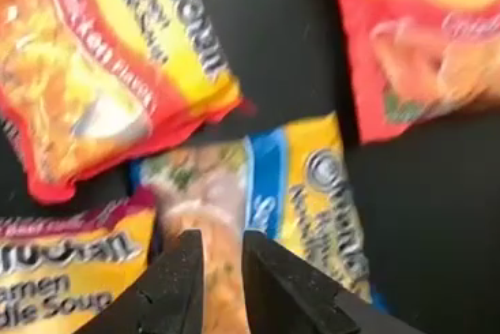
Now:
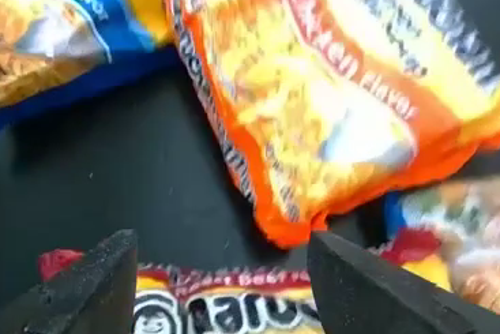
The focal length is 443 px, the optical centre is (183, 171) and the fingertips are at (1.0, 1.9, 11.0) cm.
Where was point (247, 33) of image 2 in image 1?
[14, 20]
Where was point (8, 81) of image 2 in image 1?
out of view
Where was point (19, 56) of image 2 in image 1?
out of view
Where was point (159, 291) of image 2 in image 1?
out of view
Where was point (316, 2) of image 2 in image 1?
out of view
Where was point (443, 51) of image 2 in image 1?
[183, 41]
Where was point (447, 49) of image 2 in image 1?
[187, 40]
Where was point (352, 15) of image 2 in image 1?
[112, 5]
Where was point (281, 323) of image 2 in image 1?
[26, 265]
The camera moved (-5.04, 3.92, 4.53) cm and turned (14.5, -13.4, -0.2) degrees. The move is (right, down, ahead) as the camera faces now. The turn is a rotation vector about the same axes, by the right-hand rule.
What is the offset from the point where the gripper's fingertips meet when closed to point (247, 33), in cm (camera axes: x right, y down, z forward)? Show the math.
In image 1: (14, 20)
Lens distortion: small
Without the rotation = (14, 20) rotated by (-14.5, 13.4, 0.2) degrees = (131, 142)
Parallax in x = 131 − 247 = -116 px
Pixels from centre = 131 − 183 = -52 px
Depth = (focal length × move right − pixels from centre × move ahead) ÷ parallax = (443 × (-5.04) − (-52) × 4.53) ÷ (-116) = (-2232.72 − (-235.56)) ÷ (-116) = -1997.16 ÷ (-116) = 17.2 cm
Right of the camera = (x − centre x) × depth ÷ focal length = (247 − 183) × 17.2 ÷ 443 = 2.5 cm
Down from the camera = (y − centre y) × depth ÷ focal length = (33 − 171) × 17.2 ÷ 443 = -5.4 cm
Offset = (right, down, depth) − fingertips = (2.5, -5.4, 17.2) − (1.0, 1.9, 11.0) = (1.5, -7.3, 6.2) cm
Between the fingers? no
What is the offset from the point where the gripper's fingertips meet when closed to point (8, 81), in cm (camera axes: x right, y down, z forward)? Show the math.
In image 1: out of view, so can't triangulate
Estimated depth ≈ 17.4 cm
Right of the camera = (x − centre x) × depth ÷ focal length = (8 − 183) × 17.4 ÷ 443 = -6.9 cm
Down from the camera = (y − centre y) × depth ÷ focal length = (81 − 171) × 17.4 ÷ 443 = -3.5 cm
Offset = (right, down, depth) − fingertips = (-6.9, -3.5, 17.4) − (1.0, 1.9, 11.0) = (-7.9, -5.4, 6.4) cm
Between the fingers? no
